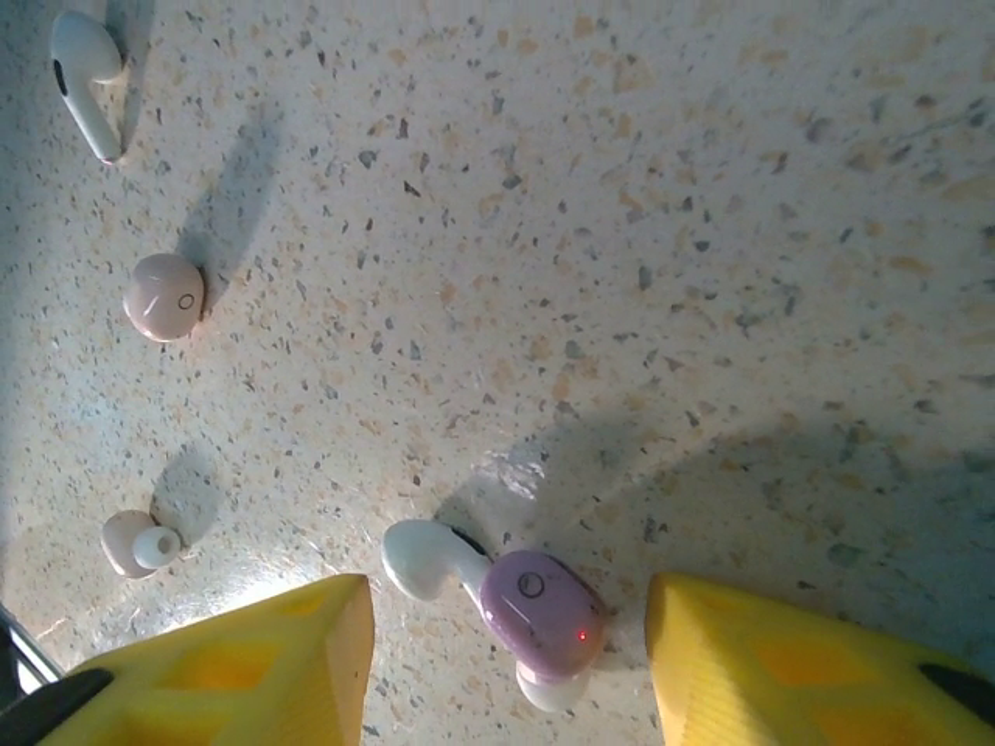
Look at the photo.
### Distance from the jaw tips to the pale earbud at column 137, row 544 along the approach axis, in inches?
2.7

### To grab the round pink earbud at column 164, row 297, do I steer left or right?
left

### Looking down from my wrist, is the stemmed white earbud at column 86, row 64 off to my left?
yes

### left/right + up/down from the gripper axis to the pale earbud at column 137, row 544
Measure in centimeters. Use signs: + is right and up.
(-10.7, -4.9)

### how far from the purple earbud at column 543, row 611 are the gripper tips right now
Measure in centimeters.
0.7

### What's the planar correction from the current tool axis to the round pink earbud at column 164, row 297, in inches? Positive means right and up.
(-3.1, 1.1)

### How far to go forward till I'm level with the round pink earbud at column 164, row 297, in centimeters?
6.5

